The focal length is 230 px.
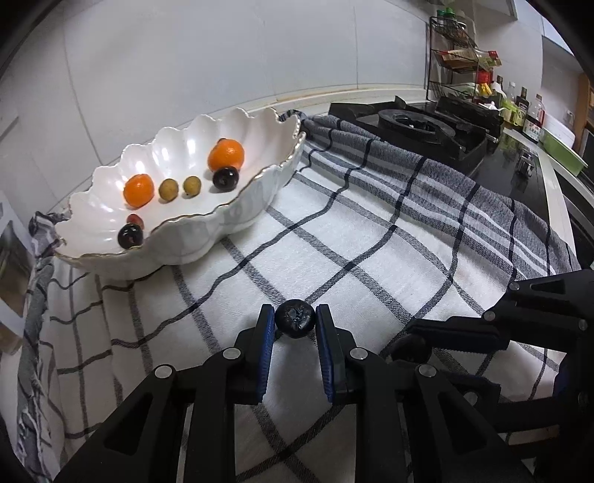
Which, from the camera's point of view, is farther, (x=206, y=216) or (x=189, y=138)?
(x=189, y=138)

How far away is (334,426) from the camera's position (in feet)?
0.31

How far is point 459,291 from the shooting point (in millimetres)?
138

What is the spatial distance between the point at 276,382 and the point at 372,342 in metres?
0.06

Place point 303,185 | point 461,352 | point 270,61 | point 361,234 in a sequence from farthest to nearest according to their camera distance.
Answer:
1. point 270,61
2. point 303,185
3. point 361,234
4. point 461,352

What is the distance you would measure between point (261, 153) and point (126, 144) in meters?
0.23

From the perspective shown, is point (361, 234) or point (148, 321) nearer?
point (148, 321)

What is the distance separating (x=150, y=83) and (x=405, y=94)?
0.73 m

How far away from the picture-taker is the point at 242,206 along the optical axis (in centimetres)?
13.8

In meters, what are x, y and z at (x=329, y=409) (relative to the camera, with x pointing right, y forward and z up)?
(0.019, 0.102, -0.086)

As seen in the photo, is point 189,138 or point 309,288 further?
point 189,138

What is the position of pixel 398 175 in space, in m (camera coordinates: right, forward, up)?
(0.110, 0.215, 0.081)

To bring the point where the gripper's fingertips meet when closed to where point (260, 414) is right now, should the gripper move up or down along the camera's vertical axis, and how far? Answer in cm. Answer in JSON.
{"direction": "down", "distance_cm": 5.5}

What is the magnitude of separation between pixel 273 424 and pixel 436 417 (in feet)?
0.29

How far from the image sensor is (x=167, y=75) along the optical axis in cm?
23.3

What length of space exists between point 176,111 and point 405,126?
0.35 m

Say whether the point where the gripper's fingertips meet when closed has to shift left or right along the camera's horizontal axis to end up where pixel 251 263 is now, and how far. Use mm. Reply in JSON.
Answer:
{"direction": "left", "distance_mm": 33}

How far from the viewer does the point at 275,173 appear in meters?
0.14

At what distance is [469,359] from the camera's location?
10.4 cm

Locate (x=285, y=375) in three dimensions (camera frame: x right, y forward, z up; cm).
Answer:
(-0.5, 11.8, -7.1)

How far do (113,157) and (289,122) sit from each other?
0.942ft

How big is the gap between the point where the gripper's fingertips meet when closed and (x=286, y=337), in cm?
1.9

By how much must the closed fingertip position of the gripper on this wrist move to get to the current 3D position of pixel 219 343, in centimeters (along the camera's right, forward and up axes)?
(-4.8, 0.2, -2.4)

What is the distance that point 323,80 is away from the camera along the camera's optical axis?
404 mm

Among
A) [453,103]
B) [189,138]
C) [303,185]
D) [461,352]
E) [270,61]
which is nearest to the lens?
[461,352]

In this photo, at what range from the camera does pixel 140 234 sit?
0.19 meters

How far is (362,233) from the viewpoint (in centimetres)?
18.5
